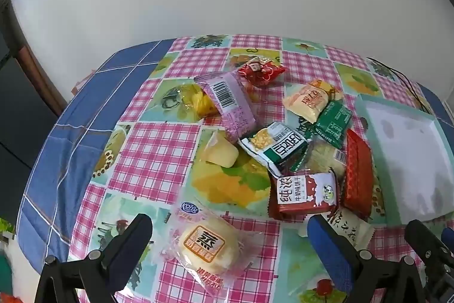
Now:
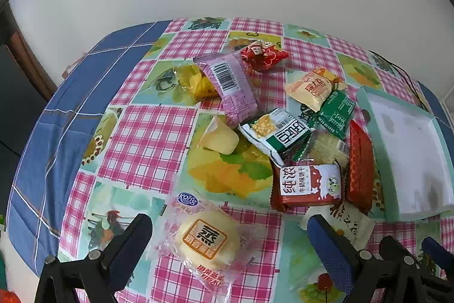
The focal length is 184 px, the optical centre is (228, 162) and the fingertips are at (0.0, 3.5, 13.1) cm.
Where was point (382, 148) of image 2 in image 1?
[382, 154]
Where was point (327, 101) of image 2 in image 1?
[323, 112]
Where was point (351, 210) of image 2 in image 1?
[349, 216]
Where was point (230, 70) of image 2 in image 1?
[228, 88]
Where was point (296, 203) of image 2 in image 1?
[293, 211]
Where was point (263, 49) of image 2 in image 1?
[261, 65]
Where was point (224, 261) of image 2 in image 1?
[222, 265]
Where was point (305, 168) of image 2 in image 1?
[300, 178]
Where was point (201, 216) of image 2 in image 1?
[202, 223]
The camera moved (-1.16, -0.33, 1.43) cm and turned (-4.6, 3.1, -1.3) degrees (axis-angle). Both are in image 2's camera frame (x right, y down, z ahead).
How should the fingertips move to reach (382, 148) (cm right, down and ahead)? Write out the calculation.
In image 1: (382, 154)
Lens distortion: too large to triangulate
Depth by eye: about 19.5 cm
Right of the camera: about 22.2 cm
Down from the camera: about -2.1 cm
From the fingertips = (right, down, depth) - fingertips = (22.2, -2.1, 19.5) - (0.0, 3.5, 13.1) = (22.2, -5.6, 6.4) cm
Between the fingers? no
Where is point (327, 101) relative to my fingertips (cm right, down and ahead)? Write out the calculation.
In image 1: (323, 112)
Lens distortion: too large to triangulate
Depth by eye: about 22.8 cm
Right of the camera: about 14.3 cm
Down from the camera: about -8.9 cm
From the fingertips = (right, down, depth) - fingertips = (14.3, -8.9, 22.8) - (0.0, 3.5, 13.1) = (14.3, -12.4, 9.7) cm
Between the fingers? no
